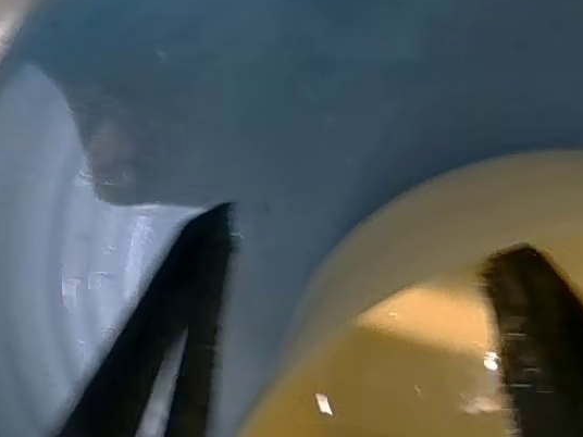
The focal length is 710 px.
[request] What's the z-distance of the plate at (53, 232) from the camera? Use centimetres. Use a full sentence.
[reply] The plate at (53, 232) appears at a camera distance of 14.0 cm.
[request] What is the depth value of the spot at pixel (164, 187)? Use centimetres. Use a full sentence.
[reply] In this image, the depth of the spot at pixel (164, 187) is roughly 13.7 cm.
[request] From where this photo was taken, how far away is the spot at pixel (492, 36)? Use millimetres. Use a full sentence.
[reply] From where the picture was taken, the spot at pixel (492, 36) is about 124 mm away.
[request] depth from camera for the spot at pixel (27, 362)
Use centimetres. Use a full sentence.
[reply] The distance between the lens and the spot at pixel (27, 362) is 14.9 cm.
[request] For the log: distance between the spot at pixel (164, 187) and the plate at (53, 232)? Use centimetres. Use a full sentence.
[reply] The actual distance between the spot at pixel (164, 187) and the plate at (53, 232) is close to 2.5 cm.
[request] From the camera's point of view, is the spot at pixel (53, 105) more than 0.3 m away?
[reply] No.
